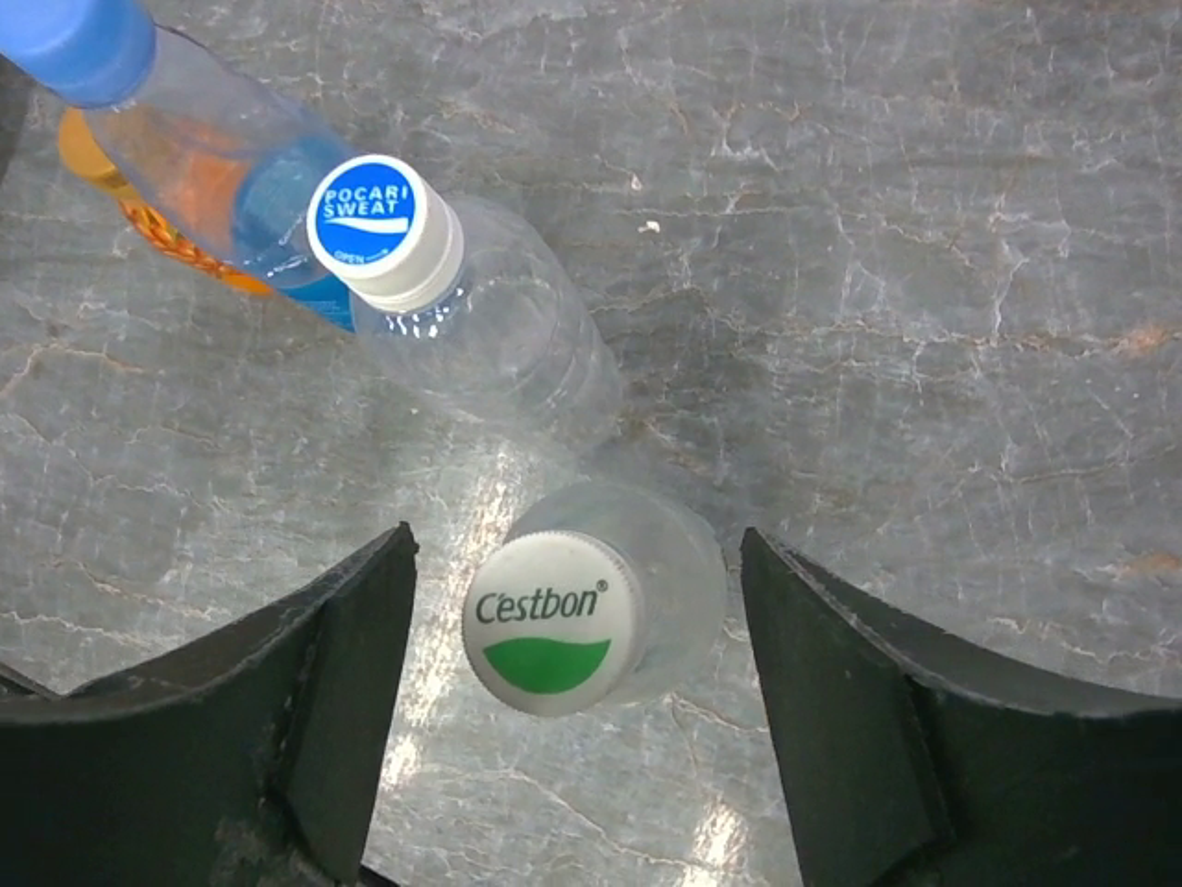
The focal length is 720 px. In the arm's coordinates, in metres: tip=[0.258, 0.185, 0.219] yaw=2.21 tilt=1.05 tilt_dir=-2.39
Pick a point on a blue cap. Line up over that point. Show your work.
Blue cap: pixel (87, 50)
Spot straight below the gripper: (578, 545)
Gap right in the image ~ -0.117 m
Gap up in the image ~ 0.121 m
Image right, in the arm's axes = (cos(yaw), sin(yaw)) = (cos(2.21), sin(2.21)) = (-0.597, 0.803)
Image up, in the arm's axes = (-sin(yaw), cos(yaw)) = (-0.803, -0.597)
Move = gap right * image right + gap up * image up = -0.117 * (-0.597, 0.803) + 0.121 * (-0.803, -0.597) = (-0.027, -0.166) m
New position = tip + move = (0.258, 0.185) + (-0.027, -0.166) = (0.231, 0.019) m
Length of the move = sqrt((-0.027)**2 + (-0.166)**2) = 0.168 m
Lined up before moving (within 0.02 m)? 0.168 >= 0.02, so no
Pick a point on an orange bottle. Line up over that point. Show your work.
Orange bottle: pixel (80, 152)
Spot straight below the gripper: (578, 545)
Gap right in the image ~ -0.223 m
Gap up in the image ~ 0.166 m
Image right, in the arm's axes = (cos(yaw), sin(yaw)) = (cos(2.21), sin(2.21)) = (-0.597, 0.803)
Image up, in the arm's axes = (-sin(yaw), cos(yaw)) = (-0.803, -0.597)
Move = gap right * image right + gap up * image up = -0.223 * (-0.597, 0.803) + 0.166 * (-0.803, -0.597) = (0.000, -0.278) m
New position = tip + move = (0.258, 0.185) + (0.000, -0.278) = (0.258, -0.093) m
Length of the move = sqrt(0.000**2 + (-0.278)**2) = 0.278 m
Lined up before moving (within 0.02 m)? 0.278 >= 0.02, so no
